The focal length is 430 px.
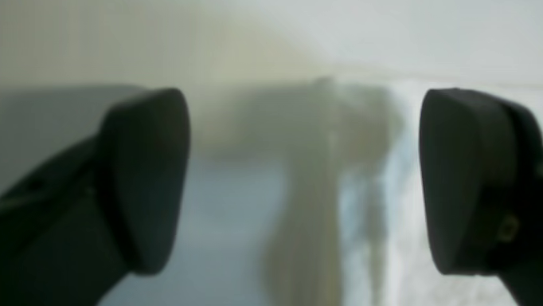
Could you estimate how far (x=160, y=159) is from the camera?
0.097m

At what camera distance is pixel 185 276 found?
0.130 meters

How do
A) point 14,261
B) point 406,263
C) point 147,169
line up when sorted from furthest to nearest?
point 406,263
point 147,169
point 14,261

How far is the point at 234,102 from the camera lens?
131mm

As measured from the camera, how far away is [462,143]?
8.0 cm

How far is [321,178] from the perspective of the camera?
13.0 centimetres

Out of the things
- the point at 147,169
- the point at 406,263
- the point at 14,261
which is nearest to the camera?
the point at 14,261

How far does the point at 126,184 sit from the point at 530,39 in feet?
0.415

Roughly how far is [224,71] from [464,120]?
0.243 ft

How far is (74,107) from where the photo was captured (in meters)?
0.131

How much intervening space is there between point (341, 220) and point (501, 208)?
0.061m

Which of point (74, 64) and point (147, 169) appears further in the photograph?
point (74, 64)

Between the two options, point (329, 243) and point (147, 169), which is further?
point (329, 243)

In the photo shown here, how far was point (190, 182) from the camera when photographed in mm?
131

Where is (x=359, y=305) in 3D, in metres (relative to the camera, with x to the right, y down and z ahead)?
(0.027, 0.046, 0.130)

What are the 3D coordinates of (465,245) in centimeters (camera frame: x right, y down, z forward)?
(3.7, 1.8, 7.9)

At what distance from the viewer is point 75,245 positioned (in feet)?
0.254

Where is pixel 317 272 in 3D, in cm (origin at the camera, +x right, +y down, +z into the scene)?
(1.4, 3.6, 13.0)

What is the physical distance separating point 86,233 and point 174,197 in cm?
2.8

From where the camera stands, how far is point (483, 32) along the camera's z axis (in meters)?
0.130

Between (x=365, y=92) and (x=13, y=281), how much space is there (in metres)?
0.099

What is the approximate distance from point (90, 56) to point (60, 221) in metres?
0.073

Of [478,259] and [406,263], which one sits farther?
[406,263]
